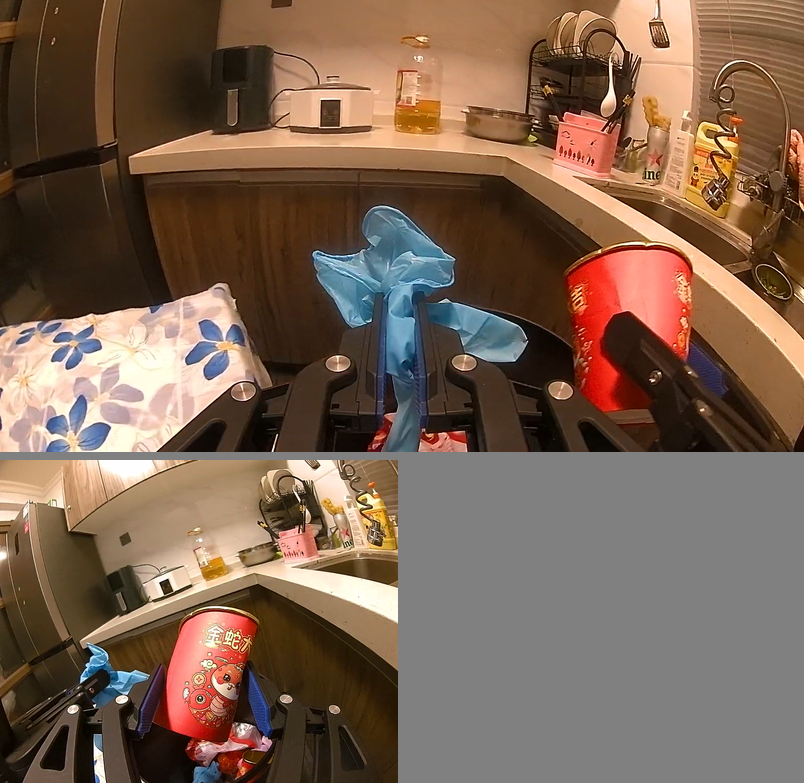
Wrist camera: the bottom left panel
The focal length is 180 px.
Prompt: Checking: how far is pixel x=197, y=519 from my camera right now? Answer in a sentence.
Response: I'd estimate 109.1 cm.

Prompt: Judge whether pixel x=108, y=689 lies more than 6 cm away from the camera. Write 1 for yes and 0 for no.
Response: 1

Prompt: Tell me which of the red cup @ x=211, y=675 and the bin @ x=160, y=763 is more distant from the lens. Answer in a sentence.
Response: The bin is further away.

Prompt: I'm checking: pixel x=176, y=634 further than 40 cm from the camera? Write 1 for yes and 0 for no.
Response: 1

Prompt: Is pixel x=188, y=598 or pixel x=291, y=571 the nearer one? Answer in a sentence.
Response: The nearer one is pixel x=291, y=571.

